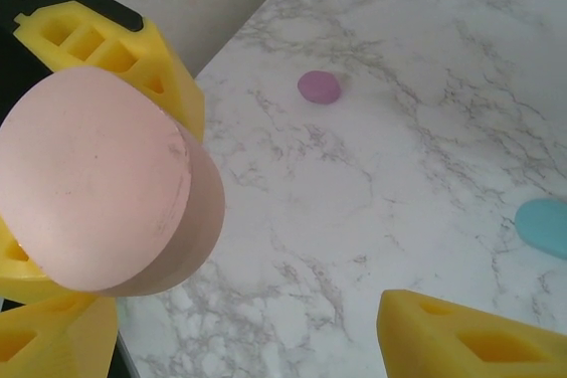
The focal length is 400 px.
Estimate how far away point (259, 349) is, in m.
0.412
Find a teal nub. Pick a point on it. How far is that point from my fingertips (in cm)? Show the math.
Where the fingertips would meet: at (247, 305), depth ≈ 9.3 cm
Teal nub: at (545, 225), depth ≈ 31.9 cm
Ahead = object depth - fingertip depth = 31.9 - 9.3 = 22.6 cm
Right of the fingertips ≈ 24.3 cm
Down from the fingertips ≈ 2.2 cm
Total distance = √(ahead² + right² + down²) = √(22.6² + 24.3² + 2.2²) = 33.3 cm
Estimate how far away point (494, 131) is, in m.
0.404
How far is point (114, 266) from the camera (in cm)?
7.1
